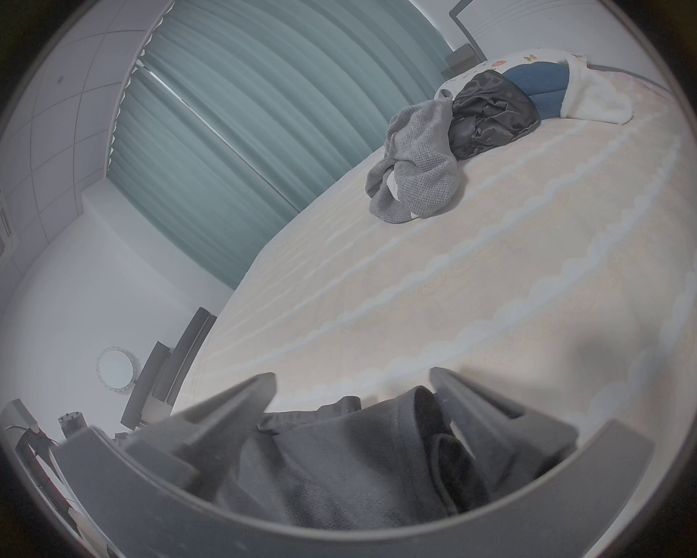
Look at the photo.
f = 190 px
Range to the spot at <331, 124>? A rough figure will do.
Roughly 1.09 m
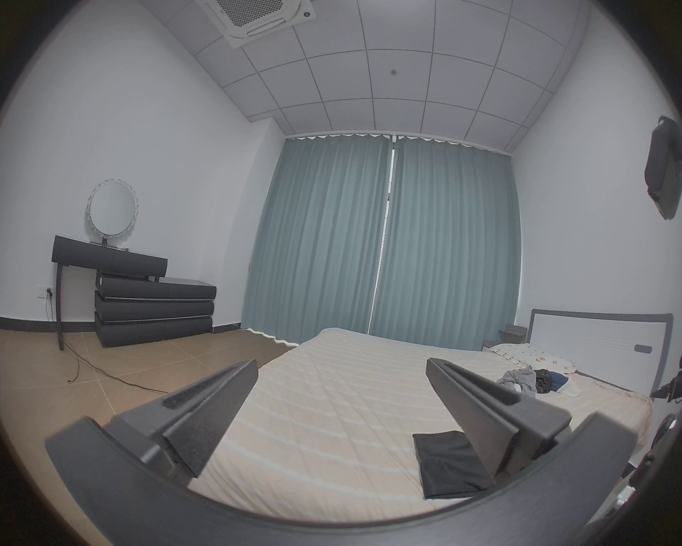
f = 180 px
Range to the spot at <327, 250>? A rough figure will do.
Roughly 2.09 m
